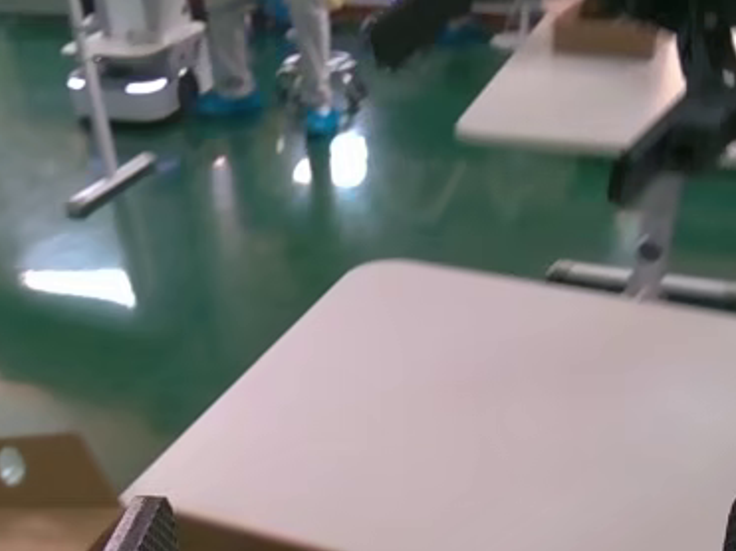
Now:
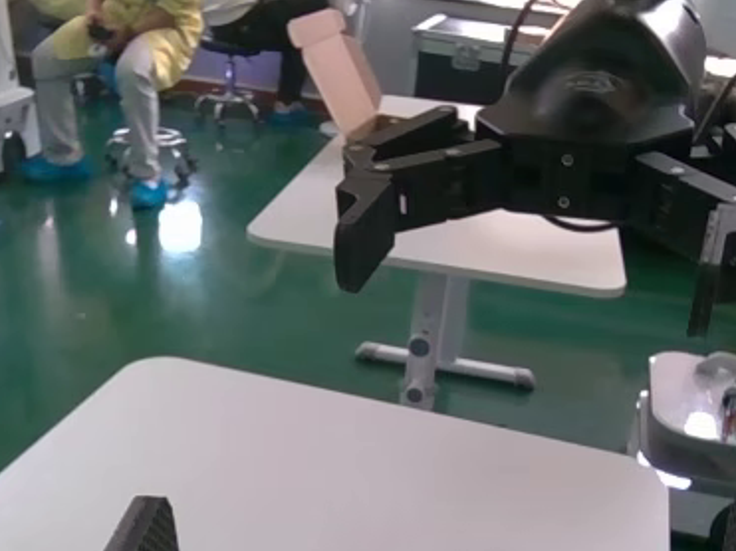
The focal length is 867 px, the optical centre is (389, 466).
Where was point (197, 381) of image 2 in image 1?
[425, 287]
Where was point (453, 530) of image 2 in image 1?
out of view
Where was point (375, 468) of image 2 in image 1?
[648, 377]
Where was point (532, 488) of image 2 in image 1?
out of view
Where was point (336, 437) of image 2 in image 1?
[595, 343]
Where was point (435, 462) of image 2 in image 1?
[719, 369]
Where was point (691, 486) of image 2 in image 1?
out of view
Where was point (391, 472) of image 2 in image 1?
[669, 381]
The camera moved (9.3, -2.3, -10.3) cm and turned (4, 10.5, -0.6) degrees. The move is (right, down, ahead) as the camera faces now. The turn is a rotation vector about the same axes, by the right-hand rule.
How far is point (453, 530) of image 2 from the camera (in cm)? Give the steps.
Same point in image 1: out of view, so can't triangulate
Estimated depth ≈ 76.0 cm
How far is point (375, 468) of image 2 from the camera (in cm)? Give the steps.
Same point in image 1: (648, 377)
Lens distortion: small
With the camera's turn undone = (648, 377) rotated by (-4, -10.5, 0.6) degrees = (482, 442)
Parallax in x = 482 - 375 = 107 px
Pixels from centre = 482 - 389 = 93 px
Depth = (focal length · move right - pixels from centre · move ahead) / parallax = (867 · 9.3 - 93 · (-10.3)) / 107 = (8063.1 - (-957.9)) / 107 = 9021 / 107 = 84.3 cm
